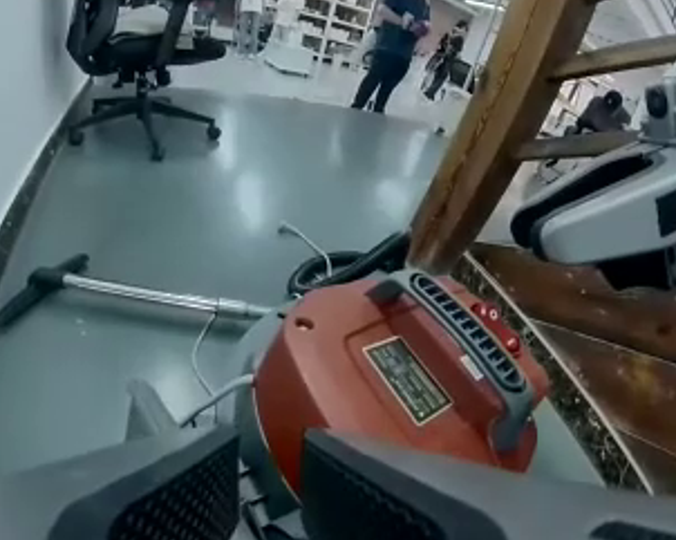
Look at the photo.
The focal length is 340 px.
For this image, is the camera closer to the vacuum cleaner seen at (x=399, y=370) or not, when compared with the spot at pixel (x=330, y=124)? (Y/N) Y
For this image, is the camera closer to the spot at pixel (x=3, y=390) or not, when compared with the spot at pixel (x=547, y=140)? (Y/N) Y
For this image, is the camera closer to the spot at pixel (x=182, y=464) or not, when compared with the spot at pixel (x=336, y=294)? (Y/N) Y
